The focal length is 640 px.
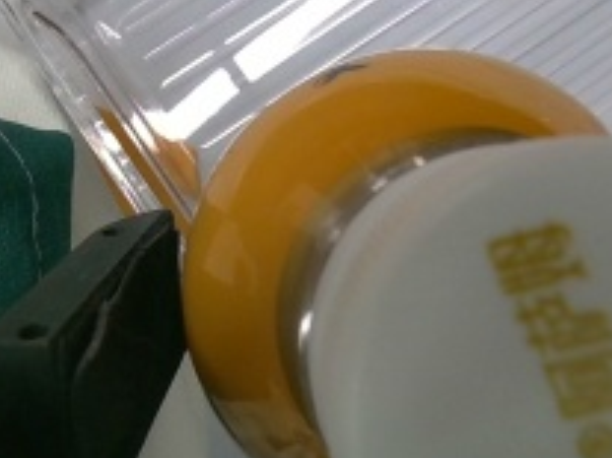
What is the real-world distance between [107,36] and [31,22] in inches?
0.91

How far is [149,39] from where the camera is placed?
19.7cm

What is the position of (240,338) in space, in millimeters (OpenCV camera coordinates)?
(-8, 14, 82)

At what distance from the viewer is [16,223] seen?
0.355 feet

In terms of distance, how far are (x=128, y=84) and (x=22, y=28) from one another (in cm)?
3.6

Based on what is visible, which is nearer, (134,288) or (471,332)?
(471,332)

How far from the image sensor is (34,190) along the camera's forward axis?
11.2cm

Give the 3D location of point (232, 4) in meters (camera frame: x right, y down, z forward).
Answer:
(-0.022, -0.069, 0.197)

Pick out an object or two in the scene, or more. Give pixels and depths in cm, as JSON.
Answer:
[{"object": "white lid", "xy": [563, 356], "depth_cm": 4.9}]

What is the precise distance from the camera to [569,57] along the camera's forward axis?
0.200m

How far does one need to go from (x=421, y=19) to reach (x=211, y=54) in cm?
6.7

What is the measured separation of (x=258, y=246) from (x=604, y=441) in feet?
0.148

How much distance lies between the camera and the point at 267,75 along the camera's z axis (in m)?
0.198

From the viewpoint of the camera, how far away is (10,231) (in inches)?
4.22

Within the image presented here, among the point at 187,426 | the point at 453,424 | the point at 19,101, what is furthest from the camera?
the point at 187,426

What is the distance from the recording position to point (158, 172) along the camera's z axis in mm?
196

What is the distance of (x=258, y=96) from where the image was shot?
199 millimetres

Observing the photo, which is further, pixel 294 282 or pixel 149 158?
pixel 149 158
